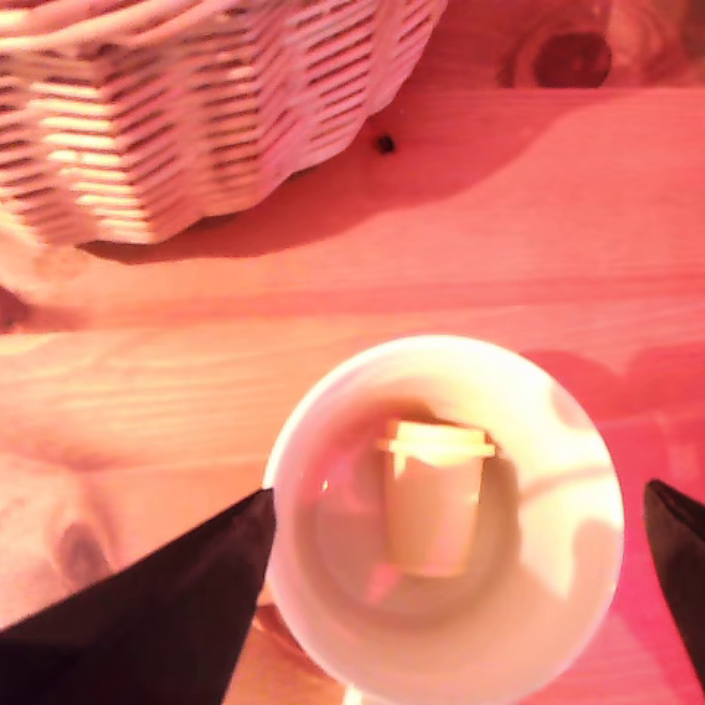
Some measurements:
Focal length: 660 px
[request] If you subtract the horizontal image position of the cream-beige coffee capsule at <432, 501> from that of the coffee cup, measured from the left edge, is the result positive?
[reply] yes
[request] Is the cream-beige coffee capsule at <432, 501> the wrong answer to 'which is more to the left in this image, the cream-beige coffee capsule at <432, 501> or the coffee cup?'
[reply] no
